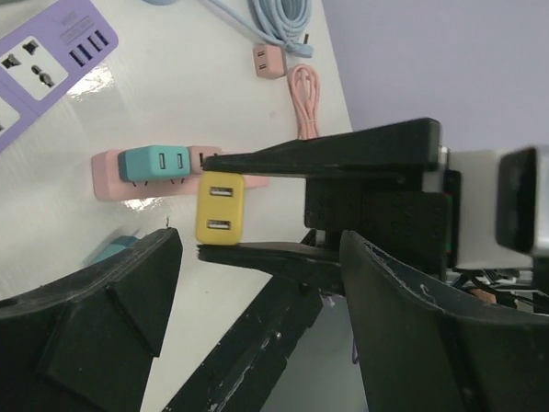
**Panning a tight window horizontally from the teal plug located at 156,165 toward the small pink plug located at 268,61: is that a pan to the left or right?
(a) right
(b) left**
a

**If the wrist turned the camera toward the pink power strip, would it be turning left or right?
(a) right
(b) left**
b

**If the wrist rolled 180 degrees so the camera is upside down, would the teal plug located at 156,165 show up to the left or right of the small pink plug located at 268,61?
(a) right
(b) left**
a

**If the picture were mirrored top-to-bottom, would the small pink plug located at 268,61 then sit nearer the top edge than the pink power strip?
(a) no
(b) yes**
a

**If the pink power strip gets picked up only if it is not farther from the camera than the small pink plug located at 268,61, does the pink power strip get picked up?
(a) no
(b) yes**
b

